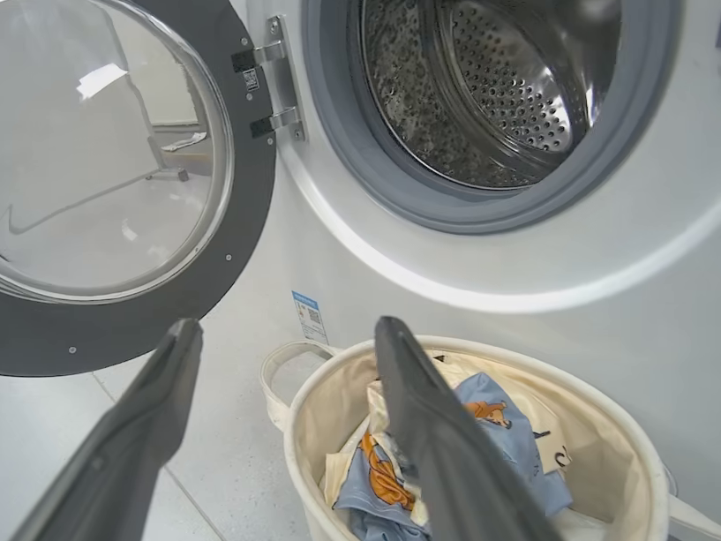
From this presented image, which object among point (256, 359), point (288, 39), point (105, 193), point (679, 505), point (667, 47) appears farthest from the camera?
point (256, 359)

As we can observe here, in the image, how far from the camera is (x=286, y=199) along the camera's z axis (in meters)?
0.630

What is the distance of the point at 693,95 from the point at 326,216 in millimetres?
385

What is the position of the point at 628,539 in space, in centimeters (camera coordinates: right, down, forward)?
(19.1, 19.3, 33.9)

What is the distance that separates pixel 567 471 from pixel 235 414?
48.6 cm

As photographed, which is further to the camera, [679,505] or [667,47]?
[679,505]

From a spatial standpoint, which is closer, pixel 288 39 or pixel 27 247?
pixel 27 247

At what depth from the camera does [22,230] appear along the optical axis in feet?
1.182

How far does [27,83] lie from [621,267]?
20.40 inches

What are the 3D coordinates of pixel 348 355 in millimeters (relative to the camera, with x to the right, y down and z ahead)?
(-16, 94, 487)

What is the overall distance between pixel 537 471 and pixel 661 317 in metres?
0.149

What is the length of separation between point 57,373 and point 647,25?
1.867ft

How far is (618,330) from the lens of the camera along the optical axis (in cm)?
39.1

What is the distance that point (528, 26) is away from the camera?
0.666 metres

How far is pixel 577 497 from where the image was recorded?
17.39 inches

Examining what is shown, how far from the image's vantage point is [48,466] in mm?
643

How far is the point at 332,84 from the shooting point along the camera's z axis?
1.615 feet

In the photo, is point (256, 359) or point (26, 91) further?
point (256, 359)

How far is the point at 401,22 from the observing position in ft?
2.162

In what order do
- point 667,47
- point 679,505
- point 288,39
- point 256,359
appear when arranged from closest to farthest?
point 667,47
point 679,505
point 288,39
point 256,359

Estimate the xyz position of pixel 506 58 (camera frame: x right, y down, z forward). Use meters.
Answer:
(0.221, -0.327, 0.710)

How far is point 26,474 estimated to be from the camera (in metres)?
0.637

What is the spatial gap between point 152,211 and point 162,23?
0.602 ft
